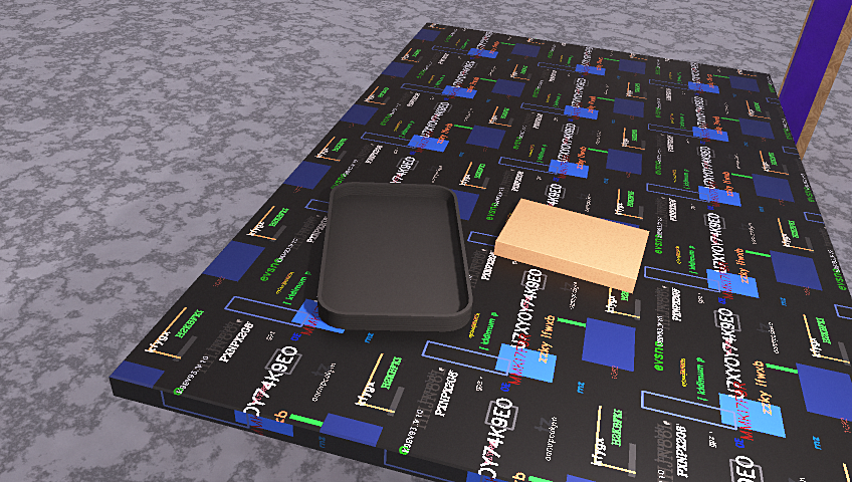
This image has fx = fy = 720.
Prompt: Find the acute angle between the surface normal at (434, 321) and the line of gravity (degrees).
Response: ~88 degrees

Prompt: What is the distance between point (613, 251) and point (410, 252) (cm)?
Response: ~25 cm

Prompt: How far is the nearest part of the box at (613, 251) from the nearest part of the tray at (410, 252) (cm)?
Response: ~4 cm

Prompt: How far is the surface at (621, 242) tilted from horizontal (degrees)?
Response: ~0 degrees

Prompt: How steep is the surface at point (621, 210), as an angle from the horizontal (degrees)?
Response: ~0 degrees

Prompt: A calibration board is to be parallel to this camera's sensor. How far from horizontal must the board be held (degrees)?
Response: ~56 degrees

